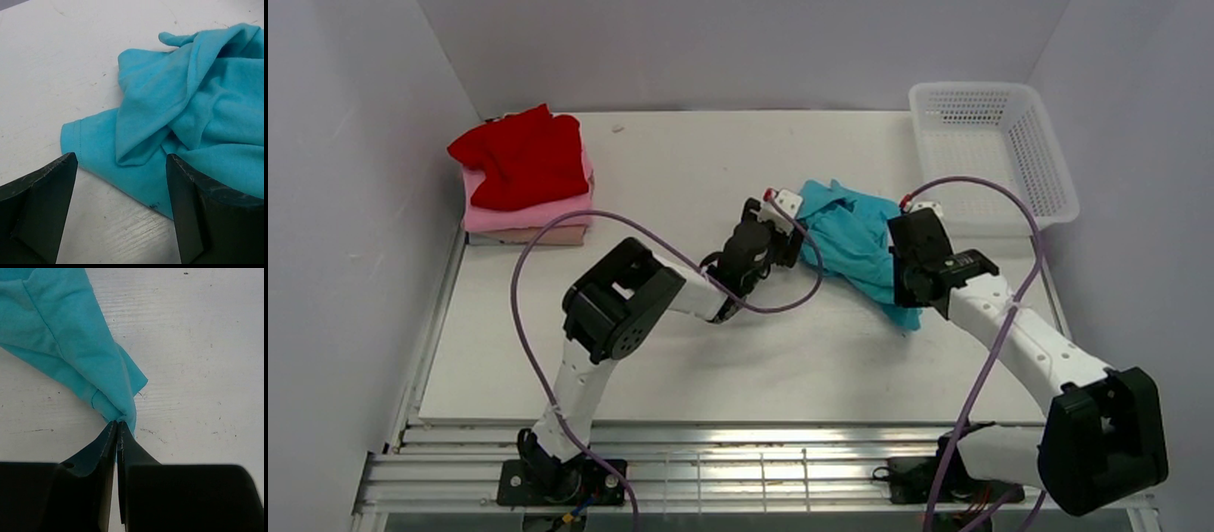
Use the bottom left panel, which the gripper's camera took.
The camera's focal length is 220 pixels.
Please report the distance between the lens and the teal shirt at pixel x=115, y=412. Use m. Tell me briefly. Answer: I'd say 0.197 metres.
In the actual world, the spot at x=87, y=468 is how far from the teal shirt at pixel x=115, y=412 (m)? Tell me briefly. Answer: I get 0.124 metres.
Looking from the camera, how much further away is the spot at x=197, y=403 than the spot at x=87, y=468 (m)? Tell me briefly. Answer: It's 0.171 metres deeper.
